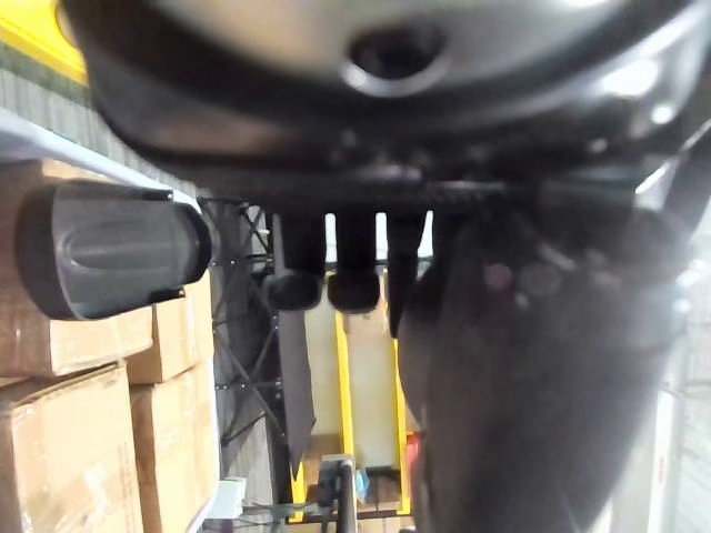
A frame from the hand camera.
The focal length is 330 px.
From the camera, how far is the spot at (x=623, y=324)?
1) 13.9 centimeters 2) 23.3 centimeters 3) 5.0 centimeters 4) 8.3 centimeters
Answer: 3
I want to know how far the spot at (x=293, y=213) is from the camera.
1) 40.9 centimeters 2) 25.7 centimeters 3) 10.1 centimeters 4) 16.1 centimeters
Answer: 3
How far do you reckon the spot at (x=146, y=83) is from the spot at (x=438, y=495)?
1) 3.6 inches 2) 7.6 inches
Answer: 1
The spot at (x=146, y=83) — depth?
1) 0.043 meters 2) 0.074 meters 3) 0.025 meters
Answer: 1
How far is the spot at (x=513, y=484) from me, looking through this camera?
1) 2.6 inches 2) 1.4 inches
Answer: 1
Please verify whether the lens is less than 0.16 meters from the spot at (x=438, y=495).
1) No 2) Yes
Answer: 2
